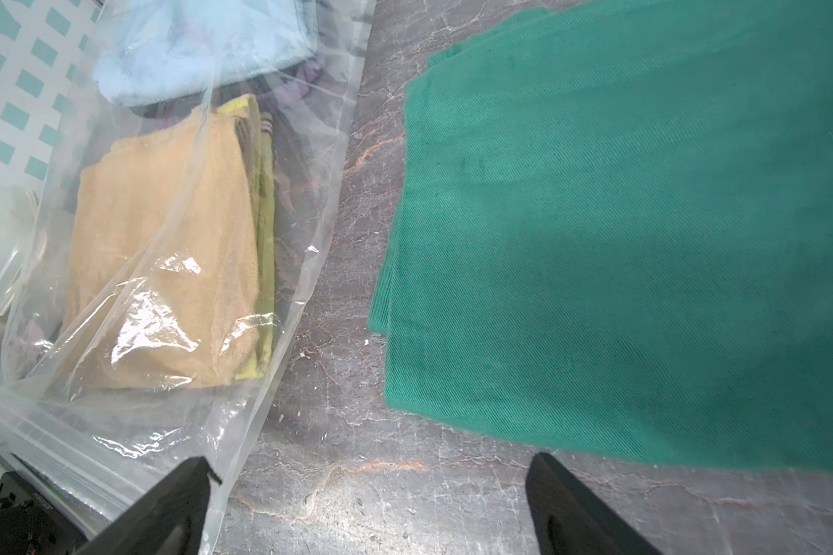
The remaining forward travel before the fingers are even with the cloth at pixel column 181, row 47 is 367 mm.
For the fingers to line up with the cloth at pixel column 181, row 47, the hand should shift 202 mm left.
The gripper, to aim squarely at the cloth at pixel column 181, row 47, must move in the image up.
